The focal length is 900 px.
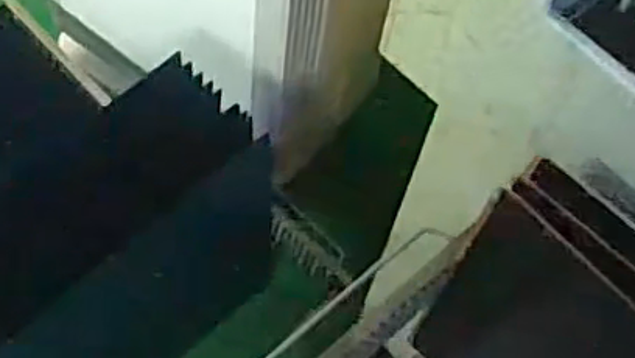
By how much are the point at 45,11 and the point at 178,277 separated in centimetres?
71.3

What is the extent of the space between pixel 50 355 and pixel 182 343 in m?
0.23

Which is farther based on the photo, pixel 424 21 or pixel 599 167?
pixel 424 21

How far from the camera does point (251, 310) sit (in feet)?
4.90

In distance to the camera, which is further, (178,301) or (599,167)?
(178,301)

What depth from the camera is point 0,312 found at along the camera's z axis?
4.898ft

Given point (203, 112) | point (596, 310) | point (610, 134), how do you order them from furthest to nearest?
point (203, 112) → point (596, 310) → point (610, 134)

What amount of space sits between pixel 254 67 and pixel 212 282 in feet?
1.17

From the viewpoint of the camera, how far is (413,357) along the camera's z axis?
3.535ft

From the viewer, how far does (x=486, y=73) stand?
855 mm

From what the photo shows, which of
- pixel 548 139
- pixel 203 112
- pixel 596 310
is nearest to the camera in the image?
pixel 548 139

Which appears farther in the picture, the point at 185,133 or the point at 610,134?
the point at 185,133

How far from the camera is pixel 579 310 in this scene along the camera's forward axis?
3.223 ft

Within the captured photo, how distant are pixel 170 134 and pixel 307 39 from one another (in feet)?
0.89

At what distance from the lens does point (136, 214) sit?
57.50 inches

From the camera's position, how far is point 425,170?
1.04 m

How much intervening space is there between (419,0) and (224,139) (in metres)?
0.59

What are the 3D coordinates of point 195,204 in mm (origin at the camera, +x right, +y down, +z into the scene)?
(-195, 41, 1429)

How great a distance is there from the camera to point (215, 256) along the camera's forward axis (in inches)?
56.63

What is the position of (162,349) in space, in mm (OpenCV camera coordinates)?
(-254, 280, 1455)

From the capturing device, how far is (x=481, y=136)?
0.93m

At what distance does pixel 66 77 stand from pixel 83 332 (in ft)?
1.44

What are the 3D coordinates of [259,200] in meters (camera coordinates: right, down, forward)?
(-0.092, 0.033, 1.412)
